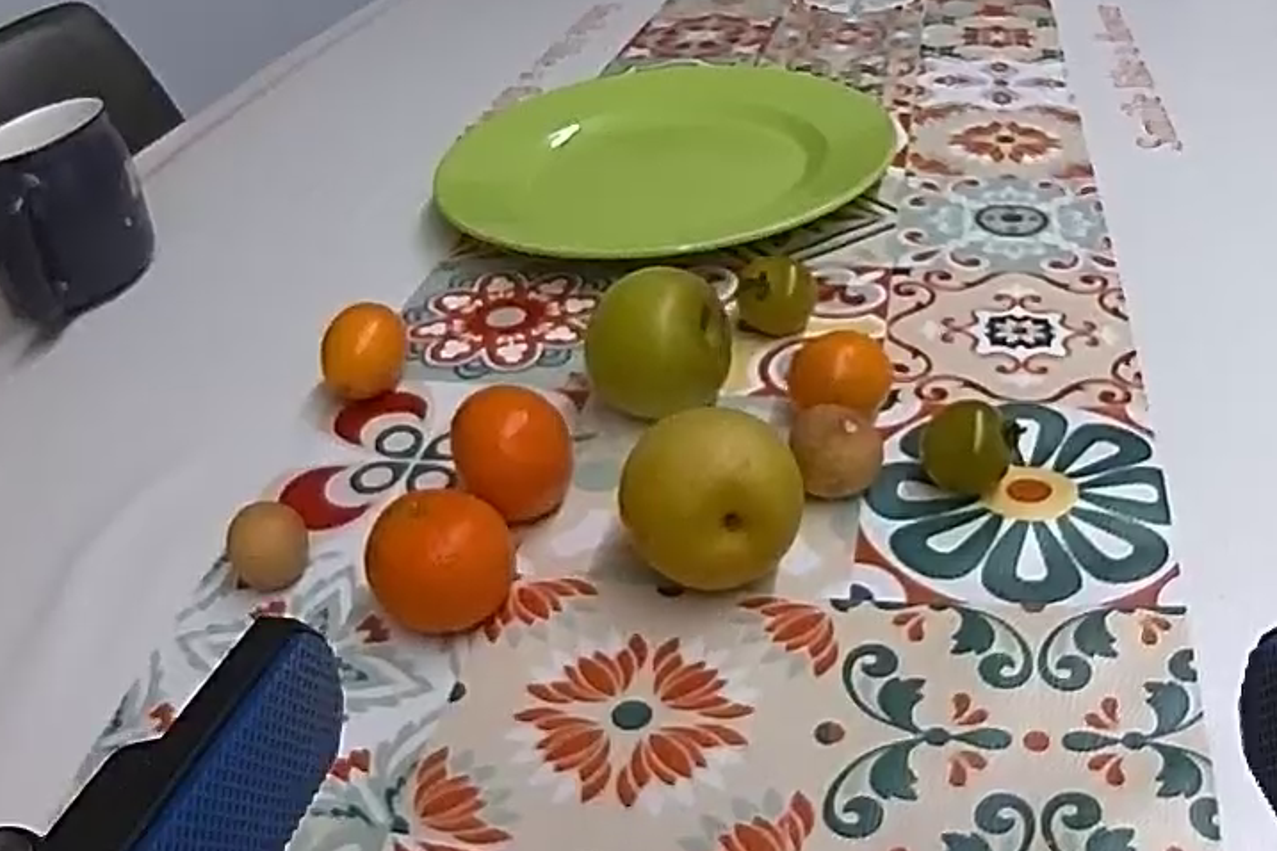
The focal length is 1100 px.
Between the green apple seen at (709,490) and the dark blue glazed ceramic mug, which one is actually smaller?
the green apple

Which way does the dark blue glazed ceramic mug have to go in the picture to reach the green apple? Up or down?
down

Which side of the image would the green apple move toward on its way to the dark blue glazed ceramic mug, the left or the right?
left

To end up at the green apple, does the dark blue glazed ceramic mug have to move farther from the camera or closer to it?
closer

